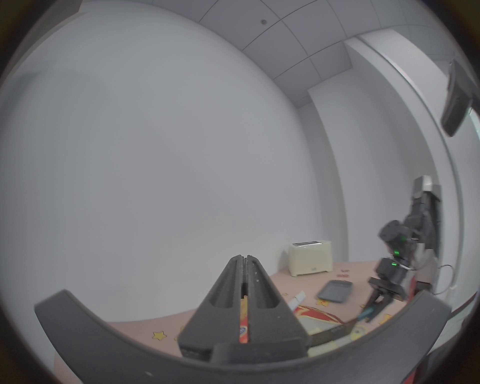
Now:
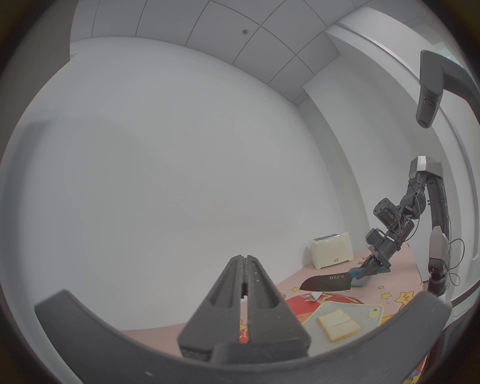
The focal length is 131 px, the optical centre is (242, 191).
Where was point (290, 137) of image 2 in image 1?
[285, 136]
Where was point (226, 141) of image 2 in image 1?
[217, 123]
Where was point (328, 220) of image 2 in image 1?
[309, 226]
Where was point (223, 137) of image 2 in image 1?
[215, 118]
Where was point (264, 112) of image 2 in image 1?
[264, 106]
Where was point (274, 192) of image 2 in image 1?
[260, 187]
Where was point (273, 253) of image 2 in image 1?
[249, 253]
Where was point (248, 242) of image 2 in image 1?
[223, 236]
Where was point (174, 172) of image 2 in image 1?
[151, 143]
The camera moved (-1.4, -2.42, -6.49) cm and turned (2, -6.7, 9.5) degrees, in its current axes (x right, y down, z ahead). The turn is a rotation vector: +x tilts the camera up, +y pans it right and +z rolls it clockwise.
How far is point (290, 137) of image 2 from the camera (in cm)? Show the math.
Match in image 1: (285, 136)
Lens distortion: small
Corrected for the turn = (285, 136) rotated by (-2, 6.7, -9.5) degrees = (292, 131)
Disparity in y = 131 - 137 = -6 px, too small to triangulate
Depth: about 121.9 cm
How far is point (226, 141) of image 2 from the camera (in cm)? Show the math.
Match in image 1: (217, 123)
Lens distortion: too large to triangulate
Depth: about 69.6 cm
